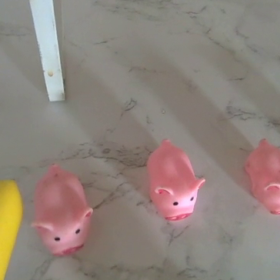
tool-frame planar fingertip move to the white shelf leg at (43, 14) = left: 62 millimeters, up: 35 millimeters
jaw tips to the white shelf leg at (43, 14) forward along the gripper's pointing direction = 98 millimeters
